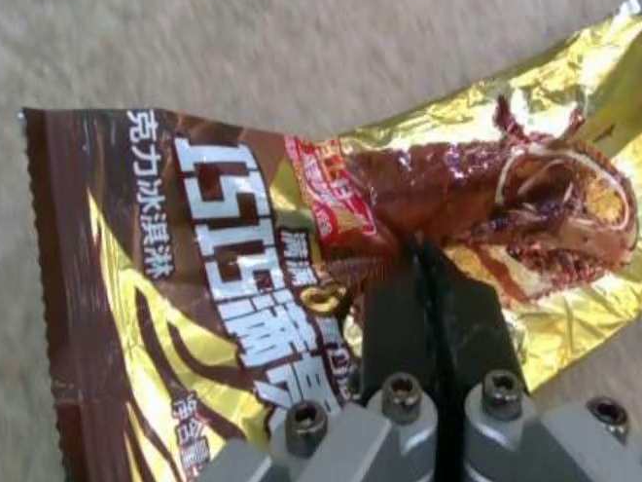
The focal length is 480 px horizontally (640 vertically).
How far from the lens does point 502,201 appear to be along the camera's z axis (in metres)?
0.149

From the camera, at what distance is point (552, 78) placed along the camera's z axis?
0.155m

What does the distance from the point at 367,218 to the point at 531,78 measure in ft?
0.225

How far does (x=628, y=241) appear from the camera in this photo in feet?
0.475

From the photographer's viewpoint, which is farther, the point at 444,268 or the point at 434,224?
the point at 434,224

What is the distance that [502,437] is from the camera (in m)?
0.084

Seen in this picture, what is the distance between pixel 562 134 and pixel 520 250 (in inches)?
1.28

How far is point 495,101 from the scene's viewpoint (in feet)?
0.504

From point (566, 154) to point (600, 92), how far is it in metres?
0.021

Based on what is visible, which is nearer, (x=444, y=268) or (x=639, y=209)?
(x=444, y=268)

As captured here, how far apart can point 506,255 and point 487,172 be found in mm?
21

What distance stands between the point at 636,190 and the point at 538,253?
0.125ft

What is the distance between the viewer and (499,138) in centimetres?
14.9

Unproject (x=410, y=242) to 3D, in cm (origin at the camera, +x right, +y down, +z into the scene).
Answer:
(2.8, 0.1, 14.5)

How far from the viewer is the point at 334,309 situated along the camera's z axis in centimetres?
13.8

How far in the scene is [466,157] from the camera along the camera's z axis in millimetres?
148

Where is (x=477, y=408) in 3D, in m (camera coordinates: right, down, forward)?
(0.031, 0.025, 0.090)

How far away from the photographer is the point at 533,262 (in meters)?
0.148

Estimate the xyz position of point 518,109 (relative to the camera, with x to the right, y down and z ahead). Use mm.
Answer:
(66, -33, 152)
